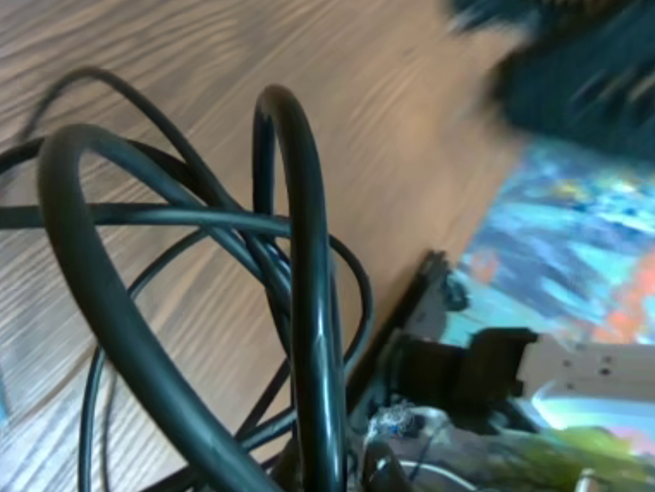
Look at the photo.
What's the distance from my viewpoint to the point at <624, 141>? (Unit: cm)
Approx. 10.7 centimetres
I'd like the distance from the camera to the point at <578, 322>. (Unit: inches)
Approx. 46.4 inches
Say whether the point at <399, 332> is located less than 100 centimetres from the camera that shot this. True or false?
True
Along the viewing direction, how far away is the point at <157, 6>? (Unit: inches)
Approx. 13.9 inches
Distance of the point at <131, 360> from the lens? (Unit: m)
Approx. 0.062 metres
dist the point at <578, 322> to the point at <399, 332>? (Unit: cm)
Approx. 78.6 centimetres
